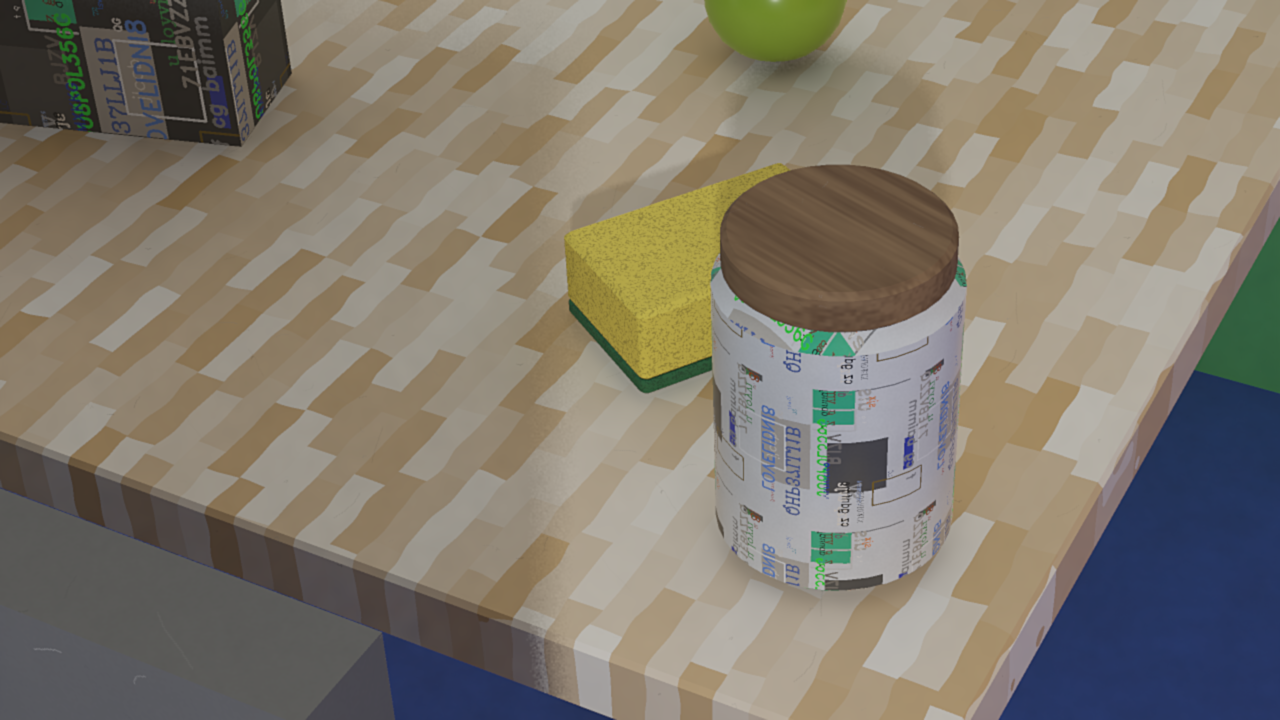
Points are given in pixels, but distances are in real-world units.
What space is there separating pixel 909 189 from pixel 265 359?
27.4 cm

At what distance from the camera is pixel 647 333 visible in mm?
815

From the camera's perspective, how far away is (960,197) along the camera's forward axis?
927 millimetres

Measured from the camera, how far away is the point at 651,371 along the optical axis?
2.711 feet

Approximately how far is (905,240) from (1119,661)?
4.093 ft

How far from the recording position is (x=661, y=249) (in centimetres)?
84.1

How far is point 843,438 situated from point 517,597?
12.7 centimetres

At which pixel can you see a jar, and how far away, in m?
[836,375], 0.684 m

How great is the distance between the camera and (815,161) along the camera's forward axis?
0.952 m

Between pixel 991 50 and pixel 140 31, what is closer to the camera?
pixel 140 31

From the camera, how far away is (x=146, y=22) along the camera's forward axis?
37.36 inches

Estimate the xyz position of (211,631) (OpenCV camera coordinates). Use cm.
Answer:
(-6.1, 3.9, 32.3)

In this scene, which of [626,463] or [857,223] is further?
[626,463]

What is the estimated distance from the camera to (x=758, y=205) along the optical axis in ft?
2.327

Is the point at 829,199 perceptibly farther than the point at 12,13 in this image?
No

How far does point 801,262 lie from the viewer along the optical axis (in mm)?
684

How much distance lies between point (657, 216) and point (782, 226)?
16.4cm

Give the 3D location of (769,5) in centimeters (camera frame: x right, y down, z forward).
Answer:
(5.6, -15.3, 97.9)
